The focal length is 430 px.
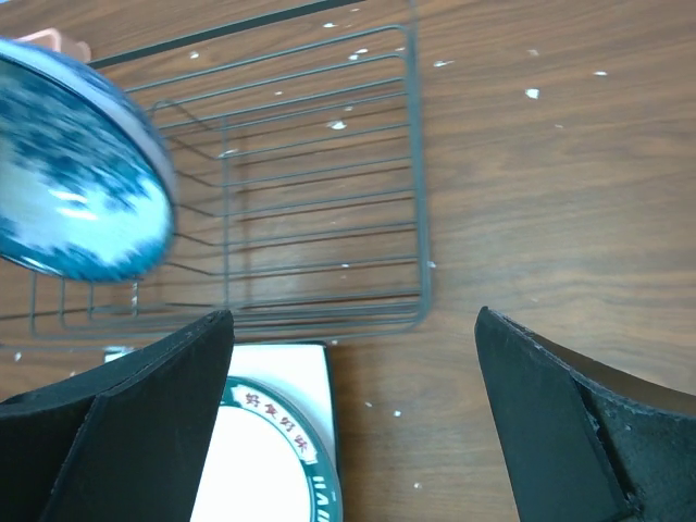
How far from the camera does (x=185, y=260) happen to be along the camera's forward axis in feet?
1.523

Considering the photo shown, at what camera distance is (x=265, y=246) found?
0.439 meters

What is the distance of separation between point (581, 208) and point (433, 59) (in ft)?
0.648

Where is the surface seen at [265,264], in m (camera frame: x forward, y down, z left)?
(0.437, -0.003, 0.093)

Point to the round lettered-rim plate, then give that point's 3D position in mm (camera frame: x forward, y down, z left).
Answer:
(261, 457), at (344, 153, 77)

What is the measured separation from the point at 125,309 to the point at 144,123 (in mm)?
372

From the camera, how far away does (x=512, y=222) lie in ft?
1.234

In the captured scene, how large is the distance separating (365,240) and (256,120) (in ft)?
0.601

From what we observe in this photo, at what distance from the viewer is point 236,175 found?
45.8 centimetres

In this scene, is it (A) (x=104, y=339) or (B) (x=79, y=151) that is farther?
(A) (x=104, y=339)

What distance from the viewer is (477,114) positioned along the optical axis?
0.394 meters

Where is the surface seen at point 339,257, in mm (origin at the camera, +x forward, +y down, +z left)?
(417, -10, 16)

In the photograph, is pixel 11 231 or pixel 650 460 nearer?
pixel 650 460

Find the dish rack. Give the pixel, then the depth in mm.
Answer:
(315, 196), 430 mm

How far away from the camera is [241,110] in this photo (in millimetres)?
462

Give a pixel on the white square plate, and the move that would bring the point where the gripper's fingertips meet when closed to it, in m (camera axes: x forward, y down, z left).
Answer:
(294, 370), offset (0.195, 0.065, 0.049)

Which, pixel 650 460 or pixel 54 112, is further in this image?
pixel 54 112

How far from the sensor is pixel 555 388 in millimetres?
90

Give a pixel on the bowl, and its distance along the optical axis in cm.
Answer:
[76,185], 17.7 cm

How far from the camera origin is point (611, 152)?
360mm

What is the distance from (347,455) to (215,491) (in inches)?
4.61
